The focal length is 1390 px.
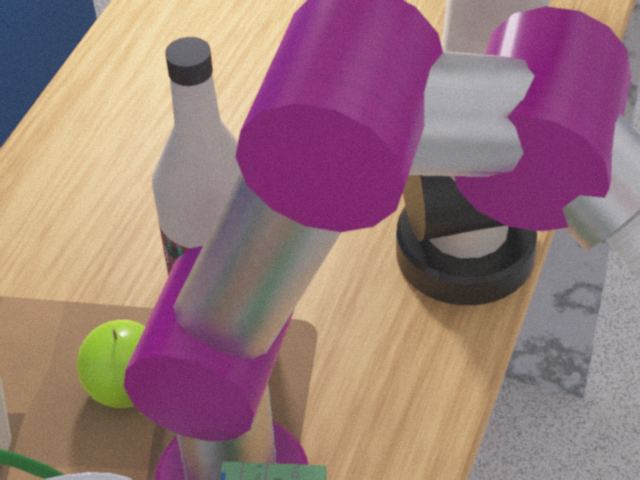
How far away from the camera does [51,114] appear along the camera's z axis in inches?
51.74

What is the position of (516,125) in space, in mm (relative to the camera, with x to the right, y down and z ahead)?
(102, -59, 720)

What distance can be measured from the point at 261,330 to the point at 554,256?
3.685 feet

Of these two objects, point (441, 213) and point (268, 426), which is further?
point (441, 213)

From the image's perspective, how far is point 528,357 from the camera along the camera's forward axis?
6.752ft

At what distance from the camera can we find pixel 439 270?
1.119m

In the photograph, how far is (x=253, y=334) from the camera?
0.817 m

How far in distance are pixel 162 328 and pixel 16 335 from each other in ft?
1.070

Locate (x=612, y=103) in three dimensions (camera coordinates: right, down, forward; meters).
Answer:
(0.158, -0.074, 0.748)

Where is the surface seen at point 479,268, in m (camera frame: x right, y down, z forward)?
(0.129, 0.023, 1.119)

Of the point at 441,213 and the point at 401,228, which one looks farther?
the point at 401,228

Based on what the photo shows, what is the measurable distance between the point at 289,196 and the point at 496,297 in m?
0.473

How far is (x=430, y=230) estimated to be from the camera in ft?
3.535

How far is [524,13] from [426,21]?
9.8 cm

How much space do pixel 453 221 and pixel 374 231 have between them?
0.450ft

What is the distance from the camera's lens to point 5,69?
1698 mm

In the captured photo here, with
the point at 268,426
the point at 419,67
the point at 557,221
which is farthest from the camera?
the point at 268,426

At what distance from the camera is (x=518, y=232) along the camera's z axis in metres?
1.144

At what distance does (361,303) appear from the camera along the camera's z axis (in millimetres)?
1144

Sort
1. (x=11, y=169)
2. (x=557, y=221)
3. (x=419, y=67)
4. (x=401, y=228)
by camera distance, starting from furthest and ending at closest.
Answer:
(x=11, y=169) → (x=401, y=228) → (x=557, y=221) → (x=419, y=67)

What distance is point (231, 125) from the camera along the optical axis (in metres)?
1.295

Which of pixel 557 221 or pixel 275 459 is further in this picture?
pixel 275 459

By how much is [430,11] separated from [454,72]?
0.708 metres
